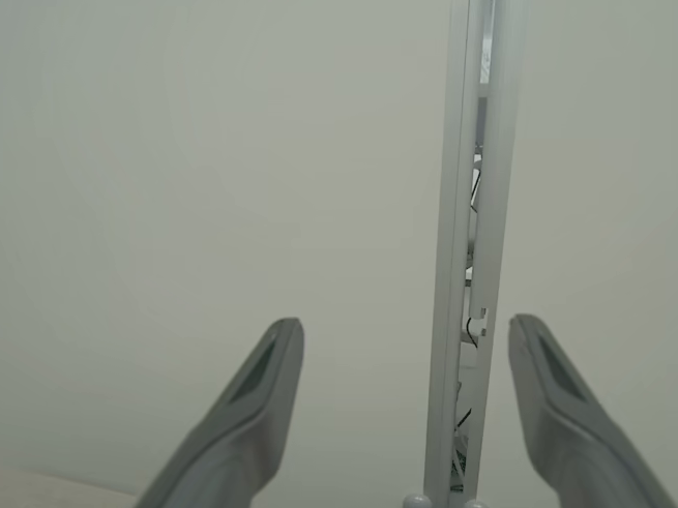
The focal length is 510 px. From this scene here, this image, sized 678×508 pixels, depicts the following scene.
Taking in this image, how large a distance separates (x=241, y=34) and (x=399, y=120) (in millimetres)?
210

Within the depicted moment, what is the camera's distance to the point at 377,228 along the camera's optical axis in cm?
59.7

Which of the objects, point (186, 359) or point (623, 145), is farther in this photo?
point (186, 359)

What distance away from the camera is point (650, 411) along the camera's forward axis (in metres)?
0.520

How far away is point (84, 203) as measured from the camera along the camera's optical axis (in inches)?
28.14

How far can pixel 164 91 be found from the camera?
2.155 ft

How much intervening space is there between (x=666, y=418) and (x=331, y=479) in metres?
0.412

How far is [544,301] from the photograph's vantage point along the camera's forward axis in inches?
21.70

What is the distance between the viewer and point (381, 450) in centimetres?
62.6

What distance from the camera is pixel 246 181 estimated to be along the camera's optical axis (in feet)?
2.090

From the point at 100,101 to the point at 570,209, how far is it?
585 millimetres

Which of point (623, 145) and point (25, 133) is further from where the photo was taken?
point (25, 133)

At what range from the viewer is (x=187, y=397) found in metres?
0.709

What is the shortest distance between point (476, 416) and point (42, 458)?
66.1cm

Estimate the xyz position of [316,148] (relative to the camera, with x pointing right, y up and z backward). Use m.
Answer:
(-0.025, 0.121, -0.604)

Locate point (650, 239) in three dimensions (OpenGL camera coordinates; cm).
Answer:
(33.1, 1.7, -50.9)

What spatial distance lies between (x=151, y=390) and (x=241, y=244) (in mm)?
254

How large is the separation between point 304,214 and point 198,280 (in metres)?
0.172

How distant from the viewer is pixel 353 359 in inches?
24.82

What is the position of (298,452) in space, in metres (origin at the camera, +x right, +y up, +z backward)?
(-0.053, -0.260, -0.662)
